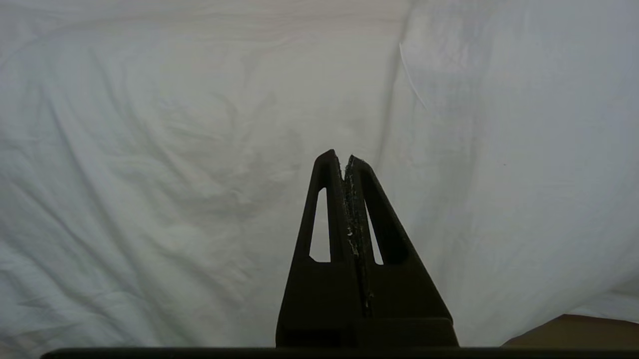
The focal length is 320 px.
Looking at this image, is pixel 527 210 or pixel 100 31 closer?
pixel 527 210

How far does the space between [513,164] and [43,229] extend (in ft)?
1.574

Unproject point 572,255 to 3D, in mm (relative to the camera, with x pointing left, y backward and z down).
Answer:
(-208, -259, 62)

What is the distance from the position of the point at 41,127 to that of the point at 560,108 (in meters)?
0.502

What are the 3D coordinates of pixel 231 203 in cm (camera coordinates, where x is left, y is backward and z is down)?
(9.2, -33.5, 2.5)

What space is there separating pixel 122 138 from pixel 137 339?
0.237 m

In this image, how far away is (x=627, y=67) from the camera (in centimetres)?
26.7

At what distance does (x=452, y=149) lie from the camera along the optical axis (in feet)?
0.923

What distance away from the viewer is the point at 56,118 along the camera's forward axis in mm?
335

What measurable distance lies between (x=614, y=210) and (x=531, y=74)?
130 mm

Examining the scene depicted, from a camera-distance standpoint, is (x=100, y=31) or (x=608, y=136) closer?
(x=608, y=136)

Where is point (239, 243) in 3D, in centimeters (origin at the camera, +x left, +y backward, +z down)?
(8.6, -34.6, 6.9)

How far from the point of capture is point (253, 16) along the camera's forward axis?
0.466 metres

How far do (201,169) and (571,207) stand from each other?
336 mm

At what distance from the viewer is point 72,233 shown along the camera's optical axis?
0.346 m

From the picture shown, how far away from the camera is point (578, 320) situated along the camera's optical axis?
1.349 feet

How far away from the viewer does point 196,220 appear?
1.111 feet

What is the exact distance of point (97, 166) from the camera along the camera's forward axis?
1.088ft

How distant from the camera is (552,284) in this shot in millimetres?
263

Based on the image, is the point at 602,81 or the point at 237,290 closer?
the point at 602,81

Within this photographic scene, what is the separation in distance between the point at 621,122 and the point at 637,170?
4.0 centimetres
